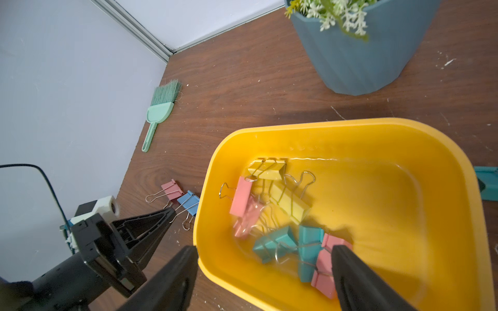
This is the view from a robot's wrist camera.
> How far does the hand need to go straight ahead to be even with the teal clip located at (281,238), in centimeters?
approx. 8.2 centimeters
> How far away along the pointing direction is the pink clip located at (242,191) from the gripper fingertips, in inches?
approx. 5.6 inches
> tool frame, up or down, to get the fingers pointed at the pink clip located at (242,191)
down
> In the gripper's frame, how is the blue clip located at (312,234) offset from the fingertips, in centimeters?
right by 6.1 centimeters, then down by 7.4 centimeters, then forward by 7.8 centimeters
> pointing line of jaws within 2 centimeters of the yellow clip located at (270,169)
no
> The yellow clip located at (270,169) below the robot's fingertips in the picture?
no
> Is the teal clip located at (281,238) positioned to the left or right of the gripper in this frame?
right
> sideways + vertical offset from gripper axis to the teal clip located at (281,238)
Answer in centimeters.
right by 2.7 centimeters, then down by 8.4 centimeters
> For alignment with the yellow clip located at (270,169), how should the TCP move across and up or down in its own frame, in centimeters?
right by 1.7 centimeters, then down by 3.6 centimeters
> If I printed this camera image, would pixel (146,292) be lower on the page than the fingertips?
yes
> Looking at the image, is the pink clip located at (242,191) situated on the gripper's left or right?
left
